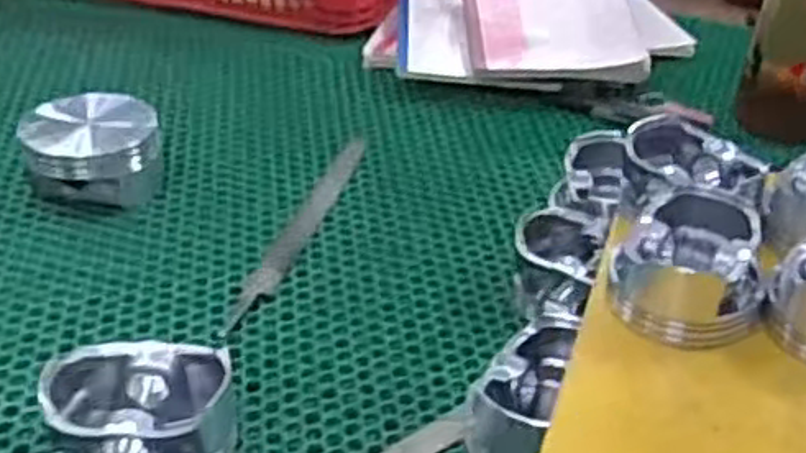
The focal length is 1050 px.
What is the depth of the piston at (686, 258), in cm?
57.8
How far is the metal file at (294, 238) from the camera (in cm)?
71.7
